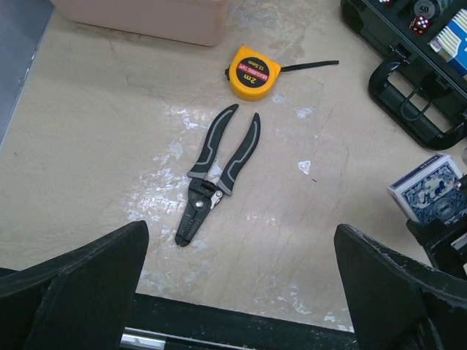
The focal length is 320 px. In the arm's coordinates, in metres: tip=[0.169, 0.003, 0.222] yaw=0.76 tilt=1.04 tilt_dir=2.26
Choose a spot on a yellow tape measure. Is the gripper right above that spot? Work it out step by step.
Yellow tape measure: at (253, 72)
Spot straight below the gripper: (223, 235)
Error right in the picture ≈ 0.030 m
Error up in the picture ≈ 0.192 m
Picture right, in the arm's axes = (cos(yaw), sin(yaw)) = (cos(0.76), sin(0.76)) = (0.725, 0.689)
Picture up, in the arm's axes = (-sin(yaw), cos(yaw)) = (-0.689, 0.725)
Move = error right × picture right + error up × picture up = 0.030 × (0.725, 0.689) + 0.192 × (-0.689, 0.725) = (-0.111, 0.160) m
New position = tip + move = (0.169, 0.003) + (-0.111, 0.160) = (0.058, 0.163) m
Distance to move = √((-0.111)² + 0.160²) = 0.195 m
Lined up (within 0.02 m)? 0.195 ≥ 0.02, so no
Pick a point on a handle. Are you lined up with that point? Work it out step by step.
Handle: at (236, 163)
Spot straight below the gripper: (223, 235)
Error right in the picture ≈ 0.012 m
Error up in the picture ≈ 0.081 m
Picture right, in the arm's axes = (cos(yaw), sin(yaw)) = (cos(0.76), sin(0.76)) = (0.725, 0.689)
Picture up, in the arm's axes = (-sin(yaw), cos(yaw)) = (-0.689, 0.725)
Move = error right × picture right + error up × picture up = 0.012 × (0.725, 0.689) + 0.081 × (-0.689, 0.725) = (-0.047, 0.067) m
New position = tip + move = (0.169, 0.003) + (-0.047, 0.067) = (0.122, 0.070) m
Distance to move = √((-0.047)² + 0.067²) = 0.082 m
Lined up (within 0.02 m)? 0.082 ≥ 0.02, so no
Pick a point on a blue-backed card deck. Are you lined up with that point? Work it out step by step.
Blue-backed card deck: at (425, 195)
Spot straight below the gripper: (223, 235)
Error right in the picture ≈ 0.197 m
Error up in the picture ≈ 0.040 m
Picture right, in the arm's axes = (cos(yaw), sin(yaw)) = (cos(0.76), sin(0.76)) = (0.725, 0.689)
Picture up, in the arm's axes = (-sin(yaw), cos(yaw)) = (-0.689, 0.725)
Move = error right × picture right + error up × picture up = 0.197 × (0.725, 0.689) + 0.040 × (-0.689, 0.725) = (0.115, 0.165) m
New position = tip + move = (0.169, 0.003) + (0.115, 0.165) = (0.284, 0.168) m
Distance to move = √(0.115² + 0.165²) = 0.201 m
Lined up (within 0.02 m)? 0.201 ≥ 0.02, so no
